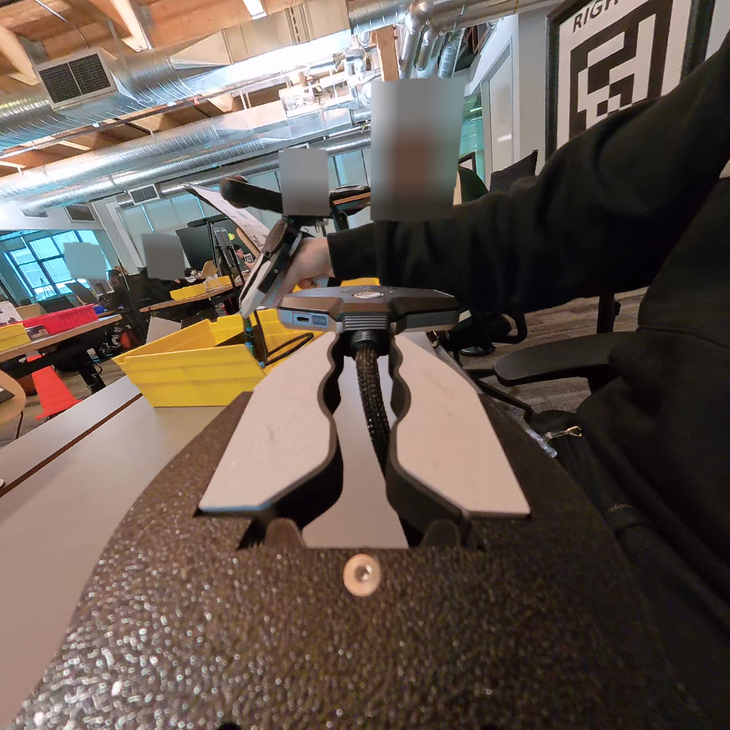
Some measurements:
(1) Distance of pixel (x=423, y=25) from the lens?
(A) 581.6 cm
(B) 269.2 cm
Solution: (B)
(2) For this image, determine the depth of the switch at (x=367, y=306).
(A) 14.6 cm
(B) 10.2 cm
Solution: (A)
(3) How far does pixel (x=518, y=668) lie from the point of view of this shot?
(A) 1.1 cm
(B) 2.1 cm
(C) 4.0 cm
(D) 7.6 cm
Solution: (C)
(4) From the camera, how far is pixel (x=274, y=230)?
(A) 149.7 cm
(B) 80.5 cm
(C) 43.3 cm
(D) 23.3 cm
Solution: (C)
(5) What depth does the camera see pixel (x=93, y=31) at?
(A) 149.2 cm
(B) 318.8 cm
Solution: (B)
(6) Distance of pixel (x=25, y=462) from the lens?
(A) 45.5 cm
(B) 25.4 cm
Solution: (A)
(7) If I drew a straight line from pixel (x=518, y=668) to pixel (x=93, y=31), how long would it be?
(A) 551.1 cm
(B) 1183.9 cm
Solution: (A)
